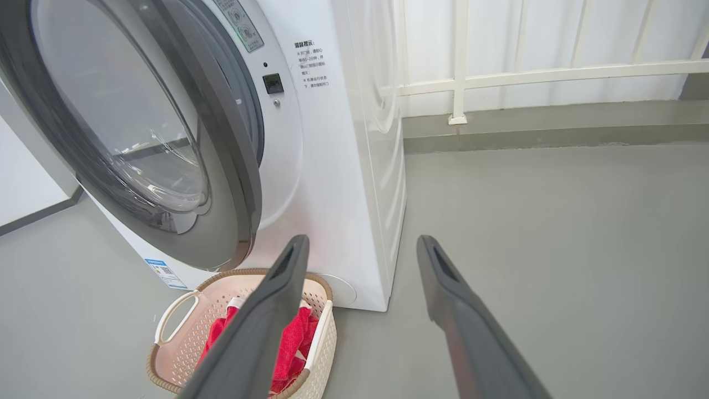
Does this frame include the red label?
No
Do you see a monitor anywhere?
No
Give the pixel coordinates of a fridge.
I can't answer that: there isn't a fridge in the photo.
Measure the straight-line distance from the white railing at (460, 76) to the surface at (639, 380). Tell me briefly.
Somewhere around 37.8 inches.
